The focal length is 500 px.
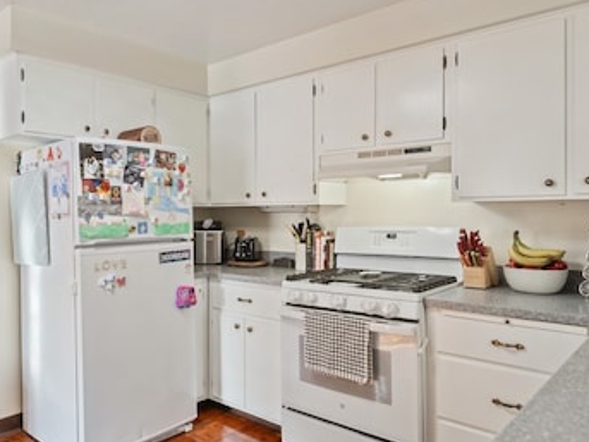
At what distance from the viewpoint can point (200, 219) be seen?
13.2 ft

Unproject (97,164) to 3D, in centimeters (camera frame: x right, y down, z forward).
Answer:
(-101, -29, 239)

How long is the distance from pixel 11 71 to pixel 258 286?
1863 mm

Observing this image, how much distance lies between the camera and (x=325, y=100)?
10.1 ft

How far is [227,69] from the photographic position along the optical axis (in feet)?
11.6

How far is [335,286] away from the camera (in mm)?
2577

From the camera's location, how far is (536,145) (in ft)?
8.19

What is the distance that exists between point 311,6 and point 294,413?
2.19 metres

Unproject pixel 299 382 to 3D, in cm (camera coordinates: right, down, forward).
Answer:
(1, 85, 268)

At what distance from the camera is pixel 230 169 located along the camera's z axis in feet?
11.6

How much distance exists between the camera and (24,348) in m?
2.71

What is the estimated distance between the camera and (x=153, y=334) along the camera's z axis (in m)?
2.66

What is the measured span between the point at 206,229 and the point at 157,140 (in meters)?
0.91

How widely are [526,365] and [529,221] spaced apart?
2.84 ft

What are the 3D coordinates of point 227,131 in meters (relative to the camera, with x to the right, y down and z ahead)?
(-0.50, -0.64, 3.55)

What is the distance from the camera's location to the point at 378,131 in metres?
2.90

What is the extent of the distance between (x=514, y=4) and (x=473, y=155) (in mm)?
696

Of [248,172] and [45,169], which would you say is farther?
[248,172]

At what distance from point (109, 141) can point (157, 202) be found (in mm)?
432

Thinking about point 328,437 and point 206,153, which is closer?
point 328,437

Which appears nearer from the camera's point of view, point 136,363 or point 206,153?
point 136,363
